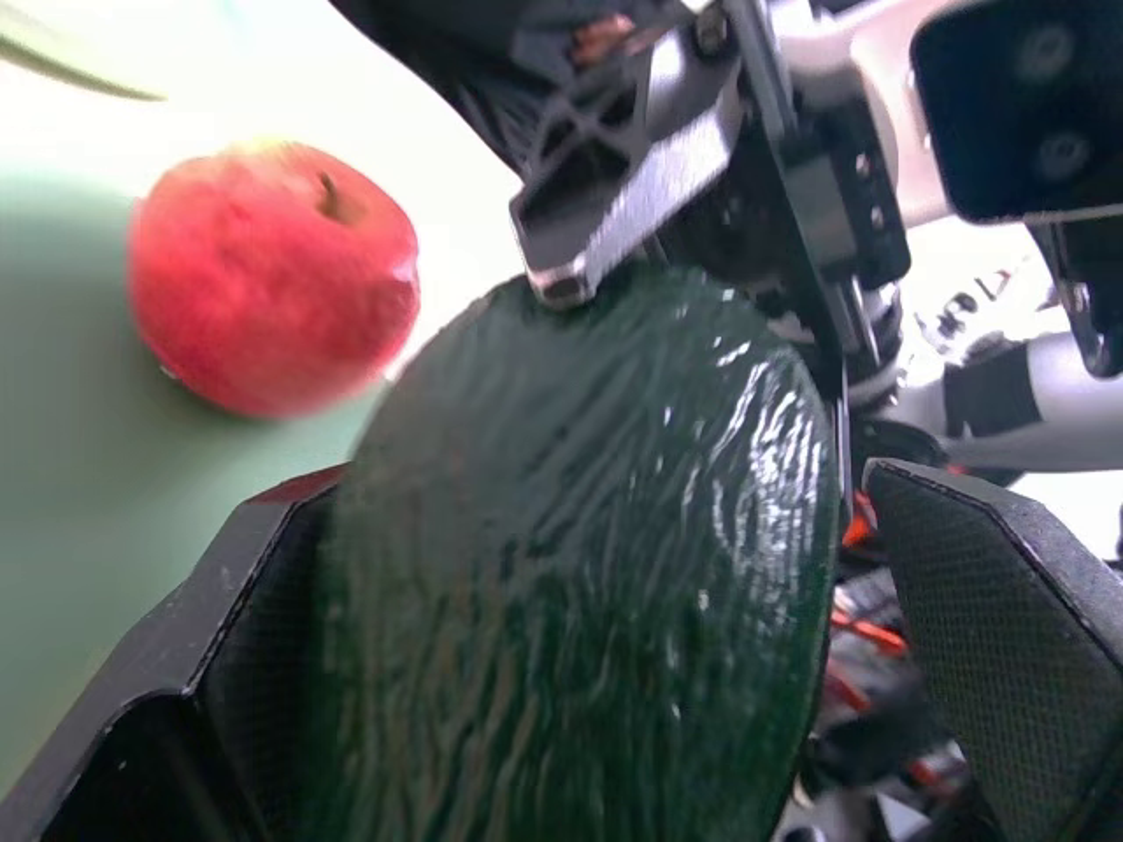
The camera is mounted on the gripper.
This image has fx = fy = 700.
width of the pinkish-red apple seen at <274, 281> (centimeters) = 7.1
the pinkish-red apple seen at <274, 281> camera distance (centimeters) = 16.6
